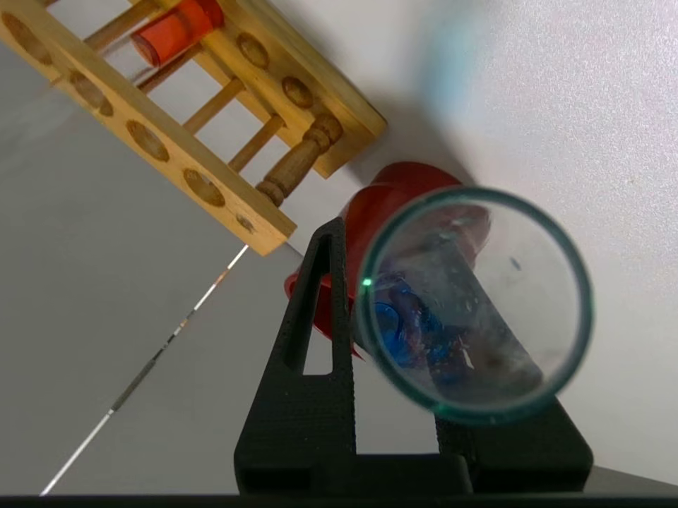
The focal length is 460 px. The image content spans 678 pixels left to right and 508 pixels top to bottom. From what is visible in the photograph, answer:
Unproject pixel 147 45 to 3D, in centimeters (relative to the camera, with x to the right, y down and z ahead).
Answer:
(-8.3, -9.1, 19.7)

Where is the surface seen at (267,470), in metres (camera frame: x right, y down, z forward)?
(-0.011, 0.033, 0.069)

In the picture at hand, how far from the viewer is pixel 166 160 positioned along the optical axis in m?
0.200

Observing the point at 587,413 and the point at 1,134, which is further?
the point at 587,413

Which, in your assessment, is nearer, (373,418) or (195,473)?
(195,473)

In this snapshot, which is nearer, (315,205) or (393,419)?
(315,205)

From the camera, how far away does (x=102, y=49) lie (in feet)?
0.717

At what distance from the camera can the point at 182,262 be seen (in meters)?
0.388

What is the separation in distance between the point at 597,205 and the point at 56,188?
1.215ft

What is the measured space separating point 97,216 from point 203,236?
3.27 inches

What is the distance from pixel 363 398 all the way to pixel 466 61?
338 mm

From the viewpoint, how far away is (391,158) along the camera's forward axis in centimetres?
25.3

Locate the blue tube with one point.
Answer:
(477,303)

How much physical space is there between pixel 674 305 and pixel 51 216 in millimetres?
412

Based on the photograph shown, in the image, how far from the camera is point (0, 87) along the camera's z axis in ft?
1.146

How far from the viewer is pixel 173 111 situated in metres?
0.349

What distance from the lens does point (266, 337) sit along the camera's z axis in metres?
0.409

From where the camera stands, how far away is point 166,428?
0.361 metres
